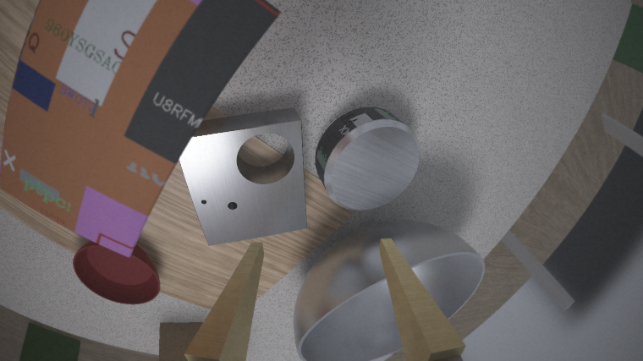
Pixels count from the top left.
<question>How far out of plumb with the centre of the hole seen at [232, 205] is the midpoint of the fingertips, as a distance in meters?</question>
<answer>approx. 0.052 m</answer>
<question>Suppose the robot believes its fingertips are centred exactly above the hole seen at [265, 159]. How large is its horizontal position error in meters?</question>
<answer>approx. 0.034 m</answer>
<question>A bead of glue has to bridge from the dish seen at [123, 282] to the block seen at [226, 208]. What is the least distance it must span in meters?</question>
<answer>approx. 0.066 m</answer>
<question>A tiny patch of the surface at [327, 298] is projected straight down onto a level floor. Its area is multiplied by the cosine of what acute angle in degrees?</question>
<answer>approx. 87 degrees</answer>
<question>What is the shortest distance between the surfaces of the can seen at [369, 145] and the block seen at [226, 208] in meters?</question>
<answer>approx. 0.014 m</answer>
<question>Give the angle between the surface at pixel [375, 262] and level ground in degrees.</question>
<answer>approx. 83 degrees</answer>
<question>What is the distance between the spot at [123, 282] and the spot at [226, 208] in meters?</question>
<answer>approx. 0.178 m</answer>
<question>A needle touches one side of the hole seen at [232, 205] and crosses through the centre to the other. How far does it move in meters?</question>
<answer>approx. 0.008 m</answer>
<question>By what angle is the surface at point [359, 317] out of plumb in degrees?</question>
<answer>approx. 32 degrees</answer>
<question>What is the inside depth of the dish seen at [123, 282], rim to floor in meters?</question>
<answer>approx. 0.020 m</answer>
